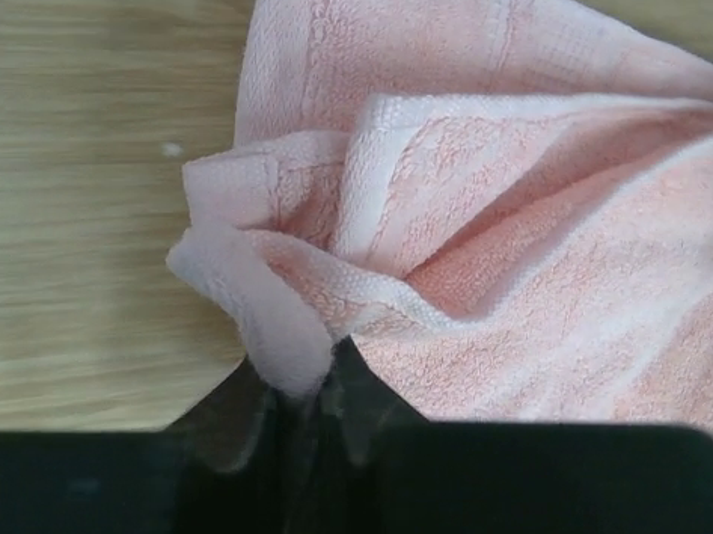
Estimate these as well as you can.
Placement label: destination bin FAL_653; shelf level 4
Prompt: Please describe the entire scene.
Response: A pale pink cloth with a terry texture lies crumpled and folded across a light wood-grain surface. The dark jaws of a gripper, visible along the lower edge, are holding a gathered part of the cloth.

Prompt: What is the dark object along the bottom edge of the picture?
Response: A gripper

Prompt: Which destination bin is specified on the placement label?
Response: The specified destination bin is FAL_653.

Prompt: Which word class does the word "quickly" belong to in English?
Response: Adverb

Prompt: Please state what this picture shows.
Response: The picture shows a dark gripper pinching a folded, pale pink towel on a light wooden surface.

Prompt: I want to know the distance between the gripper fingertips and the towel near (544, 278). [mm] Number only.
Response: 106

